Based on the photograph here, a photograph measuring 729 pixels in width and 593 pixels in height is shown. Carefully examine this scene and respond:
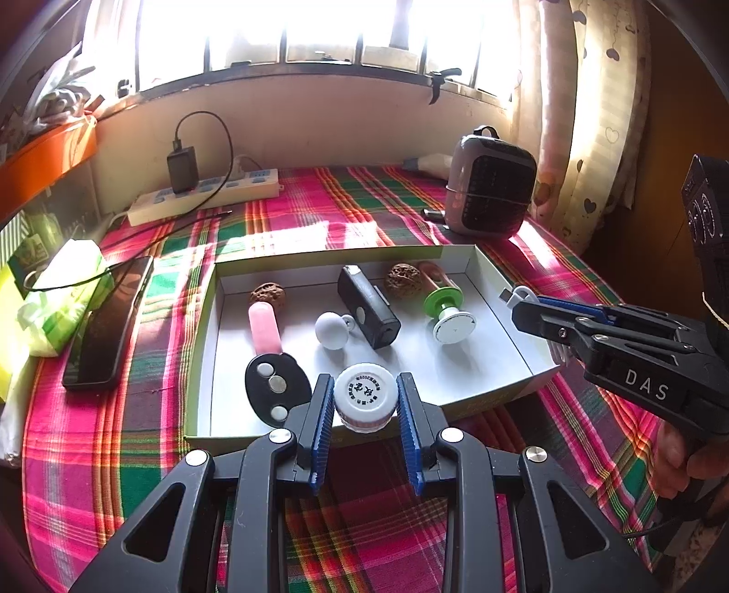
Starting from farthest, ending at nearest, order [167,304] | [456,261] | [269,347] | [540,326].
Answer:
[456,261] > [167,304] > [269,347] > [540,326]

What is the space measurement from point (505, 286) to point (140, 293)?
336 millimetres

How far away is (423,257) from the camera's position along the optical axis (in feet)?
0.82

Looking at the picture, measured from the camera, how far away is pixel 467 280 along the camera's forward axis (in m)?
0.27

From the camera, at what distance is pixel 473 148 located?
26.2 centimetres

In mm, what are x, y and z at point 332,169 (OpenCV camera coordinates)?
(-60, -266, 485)

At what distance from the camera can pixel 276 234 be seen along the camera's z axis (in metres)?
0.30

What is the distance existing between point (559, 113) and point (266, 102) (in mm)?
518

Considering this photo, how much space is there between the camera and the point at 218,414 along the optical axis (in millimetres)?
149

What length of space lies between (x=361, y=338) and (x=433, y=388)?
0.06 m

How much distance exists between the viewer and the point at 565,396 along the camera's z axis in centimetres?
18.2

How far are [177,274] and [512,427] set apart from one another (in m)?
0.33

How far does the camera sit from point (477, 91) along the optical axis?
460mm

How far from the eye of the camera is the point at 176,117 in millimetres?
318

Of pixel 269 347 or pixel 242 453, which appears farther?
pixel 269 347

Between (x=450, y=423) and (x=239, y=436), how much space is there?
12.6 cm

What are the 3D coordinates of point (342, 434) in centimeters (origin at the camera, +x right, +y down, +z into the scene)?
(-1.1, 6.1, 12.8)

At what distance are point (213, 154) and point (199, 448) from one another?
488 millimetres

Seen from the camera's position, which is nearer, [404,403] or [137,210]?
[404,403]

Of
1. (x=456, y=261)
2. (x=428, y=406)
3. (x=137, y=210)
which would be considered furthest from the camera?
(x=137, y=210)

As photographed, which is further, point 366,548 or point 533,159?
point 533,159

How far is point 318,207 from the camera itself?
362 millimetres

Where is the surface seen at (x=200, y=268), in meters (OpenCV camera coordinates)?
(-0.166, -0.041, 0.248)
